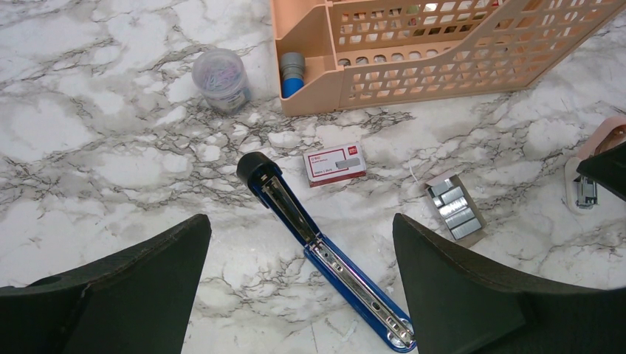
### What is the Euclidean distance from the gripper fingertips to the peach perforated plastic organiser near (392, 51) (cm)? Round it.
About 35 cm

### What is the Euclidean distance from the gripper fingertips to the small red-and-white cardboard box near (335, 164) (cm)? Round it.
About 23 cm

